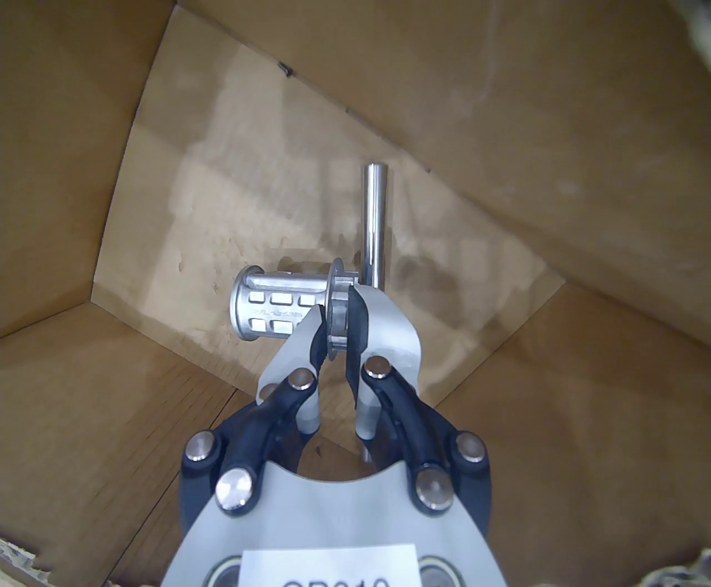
What's the depth of the box at (x=140, y=110) in this frame (meters)? -> 0.159
What's the depth of point (x=194, y=549) in this frame (meters)? -> 0.049
What's the depth of point (x=371, y=163) in this frame (meters)? -> 0.159
